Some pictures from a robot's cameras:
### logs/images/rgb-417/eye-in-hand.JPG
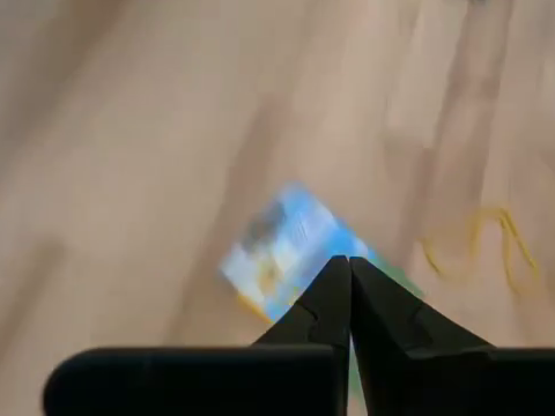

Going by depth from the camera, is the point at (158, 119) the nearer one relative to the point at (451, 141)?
Yep
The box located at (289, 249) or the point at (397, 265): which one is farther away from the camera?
The point at (397, 265), it's more distant.
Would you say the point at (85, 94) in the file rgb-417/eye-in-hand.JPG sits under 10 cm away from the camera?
Nope
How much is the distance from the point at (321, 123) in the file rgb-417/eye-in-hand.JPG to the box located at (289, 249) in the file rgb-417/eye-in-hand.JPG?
Close to 10.3 cm.
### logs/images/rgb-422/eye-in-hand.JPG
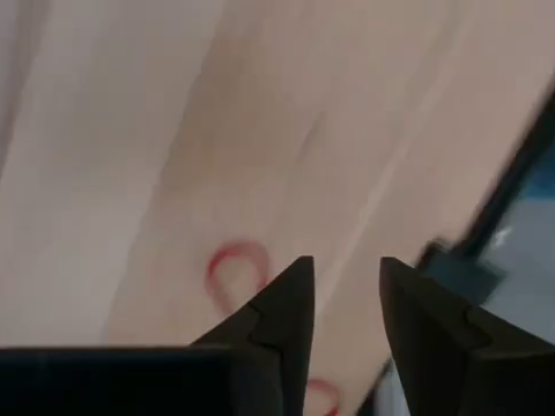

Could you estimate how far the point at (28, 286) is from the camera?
That's 14.7 cm.
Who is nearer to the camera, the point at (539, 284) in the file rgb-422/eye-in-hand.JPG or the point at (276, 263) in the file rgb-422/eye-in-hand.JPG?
The point at (276, 263) in the file rgb-422/eye-in-hand.JPG is closer to the camera.
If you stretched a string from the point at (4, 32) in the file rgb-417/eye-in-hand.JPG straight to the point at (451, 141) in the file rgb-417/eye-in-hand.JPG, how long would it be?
About 31.4 cm, straight-line.
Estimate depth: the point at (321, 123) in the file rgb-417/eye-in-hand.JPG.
The camera is 27.2 cm from the point at (321, 123) in the file rgb-417/eye-in-hand.JPG.
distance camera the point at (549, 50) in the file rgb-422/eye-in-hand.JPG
That's 15.6 cm.
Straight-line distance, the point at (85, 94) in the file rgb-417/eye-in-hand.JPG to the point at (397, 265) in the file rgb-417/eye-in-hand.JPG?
Close to 23.2 cm.
